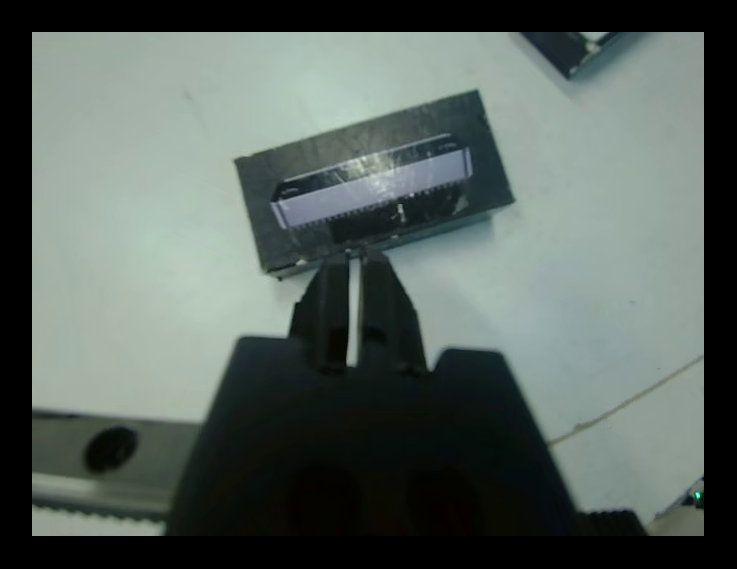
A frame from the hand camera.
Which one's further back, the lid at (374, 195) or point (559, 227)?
point (559, 227)
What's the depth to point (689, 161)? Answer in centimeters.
16.4 cm
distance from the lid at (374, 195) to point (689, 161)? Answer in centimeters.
18.2 cm
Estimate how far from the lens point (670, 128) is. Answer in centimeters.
16.9 cm
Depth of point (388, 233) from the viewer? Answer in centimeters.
14.3 cm
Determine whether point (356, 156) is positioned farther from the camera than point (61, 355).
no
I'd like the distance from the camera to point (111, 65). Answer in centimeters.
18.5 cm
